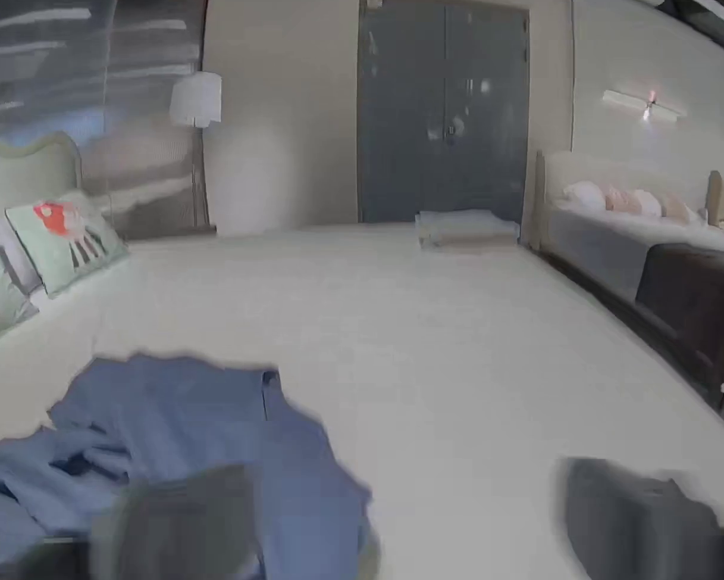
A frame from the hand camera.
**Where along the depth axis is the spot at column 276, row 405, counting from the camera, in millimeters? Reply in plain English.**
The spot at column 276, row 405 sits about 343 mm away.

**What's the distance to the spot at column 529, row 31 from the camera position, in millimeters? Reply in plain English.**
I'd say 2125 mm.

**how far away is the spot at column 276, row 405 from the spot at column 143, row 426
Measure in millimeters. Reply in plain English.**
That's roughly 163 mm.

**I'm wondering how far the spot at column 198, row 305 is from the spot at column 563, row 445. Measure in millimeters. Reply in plain English.**
Straight line: 666 mm.

**What distance is the spot at column 198, row 305 from the camera at, in millimeters? Reply in plain English.**
Around 649 mm.

**So how far away from us is the spot at column 563, row 445 in this picture, in millimeters? Reply in plain English.**
271 mm from the camera.

**So how much further back is the spot at column 629, row 95 than the spot at column 143, row 426, then, in millimeters? Reply in plain English.**
The gap is 1845 mm.

